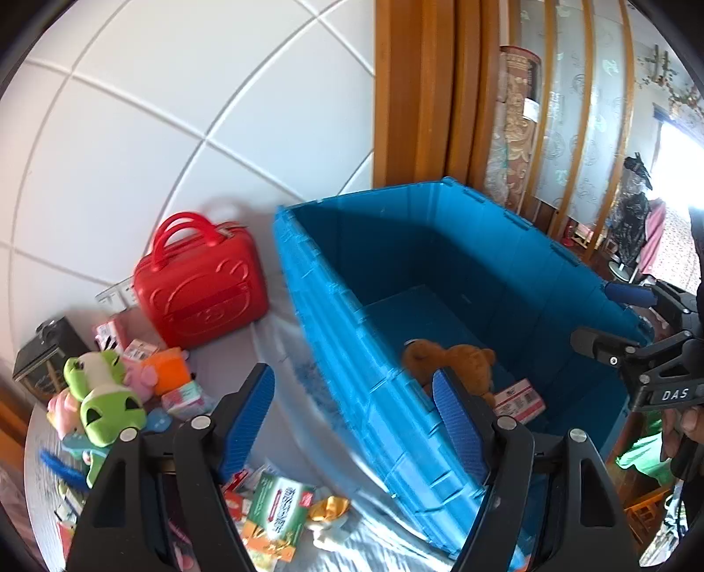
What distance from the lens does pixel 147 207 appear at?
0.46 metres

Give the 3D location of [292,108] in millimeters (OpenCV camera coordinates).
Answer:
(-135, -439, 516)

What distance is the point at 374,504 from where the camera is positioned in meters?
0.34

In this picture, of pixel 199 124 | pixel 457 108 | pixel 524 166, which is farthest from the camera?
pixel 524 166

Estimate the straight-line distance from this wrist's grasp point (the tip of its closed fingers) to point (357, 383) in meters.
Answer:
0.14

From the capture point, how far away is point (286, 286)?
732 millimetres

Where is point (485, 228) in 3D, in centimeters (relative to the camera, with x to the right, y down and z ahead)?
(27.3, -13.2, 48.2)

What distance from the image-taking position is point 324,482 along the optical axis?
0.37 meters

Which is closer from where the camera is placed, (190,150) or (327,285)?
(327,285)

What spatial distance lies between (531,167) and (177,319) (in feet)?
4.46

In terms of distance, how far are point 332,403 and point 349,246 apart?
0.31 m

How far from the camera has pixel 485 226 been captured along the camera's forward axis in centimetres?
48.1

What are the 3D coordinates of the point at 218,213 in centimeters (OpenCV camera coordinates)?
(-31.7, -19.6, 57.9)

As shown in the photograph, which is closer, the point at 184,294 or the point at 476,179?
the point at 184,294

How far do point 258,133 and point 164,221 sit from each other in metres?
0.30

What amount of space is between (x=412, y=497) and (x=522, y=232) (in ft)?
1.46

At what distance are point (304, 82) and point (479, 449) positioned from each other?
2.310 feet

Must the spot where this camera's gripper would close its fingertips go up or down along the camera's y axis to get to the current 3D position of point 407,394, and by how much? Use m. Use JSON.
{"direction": "down", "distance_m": 0.041}

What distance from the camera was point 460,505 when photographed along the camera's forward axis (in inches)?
5.57

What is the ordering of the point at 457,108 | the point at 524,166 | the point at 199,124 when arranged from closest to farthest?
the point at 199,124 < the point at 457,108 < the point at 524,166

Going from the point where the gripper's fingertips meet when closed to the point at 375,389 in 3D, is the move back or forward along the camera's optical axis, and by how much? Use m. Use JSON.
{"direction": "forward", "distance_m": 0.088}

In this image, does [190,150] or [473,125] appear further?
[473,125]

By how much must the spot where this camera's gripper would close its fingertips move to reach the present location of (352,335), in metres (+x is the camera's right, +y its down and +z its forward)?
(0.003, 0.004, 0.122)

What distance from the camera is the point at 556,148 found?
31.47 inches

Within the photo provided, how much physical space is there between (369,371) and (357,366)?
0.02 meters

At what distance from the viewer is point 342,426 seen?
447 mm

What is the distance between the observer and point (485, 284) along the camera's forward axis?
0.52 m
